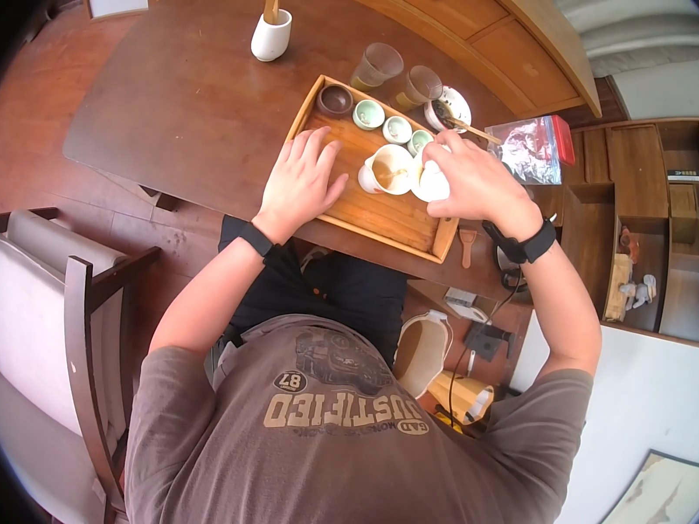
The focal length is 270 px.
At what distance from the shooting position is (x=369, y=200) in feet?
1.594

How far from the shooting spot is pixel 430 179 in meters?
0.361

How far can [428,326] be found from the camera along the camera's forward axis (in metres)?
1.138

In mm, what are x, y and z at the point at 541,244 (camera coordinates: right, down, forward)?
(201, -19, 231)

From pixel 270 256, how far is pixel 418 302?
103.0 cm

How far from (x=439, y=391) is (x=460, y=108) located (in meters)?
1.384

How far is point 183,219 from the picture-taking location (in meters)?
0.921

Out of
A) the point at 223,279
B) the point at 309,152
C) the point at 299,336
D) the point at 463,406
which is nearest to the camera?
the point at 223,279

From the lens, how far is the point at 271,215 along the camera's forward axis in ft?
1.185

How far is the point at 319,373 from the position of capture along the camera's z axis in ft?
1.046

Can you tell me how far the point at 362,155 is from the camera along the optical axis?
46.3cm

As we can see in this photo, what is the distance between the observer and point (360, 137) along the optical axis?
18.15 inches

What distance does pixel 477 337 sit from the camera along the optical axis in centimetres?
151.8

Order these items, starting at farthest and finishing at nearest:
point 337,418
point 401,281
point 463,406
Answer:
point 463,406 → point 401,281 → point 337,418

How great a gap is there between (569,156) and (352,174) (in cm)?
54.1

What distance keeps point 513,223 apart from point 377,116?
1.123 ft

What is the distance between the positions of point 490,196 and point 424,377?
3.419 feet

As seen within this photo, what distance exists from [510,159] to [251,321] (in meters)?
0.708

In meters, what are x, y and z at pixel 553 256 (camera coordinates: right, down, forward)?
(0.220, -0.007, 0.232)

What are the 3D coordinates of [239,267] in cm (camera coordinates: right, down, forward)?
(-14.2, 0.6, 32.7)

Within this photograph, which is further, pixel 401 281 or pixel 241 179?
pixel 401 281

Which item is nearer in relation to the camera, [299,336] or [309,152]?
[309,152]

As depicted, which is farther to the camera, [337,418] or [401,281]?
[401,281]
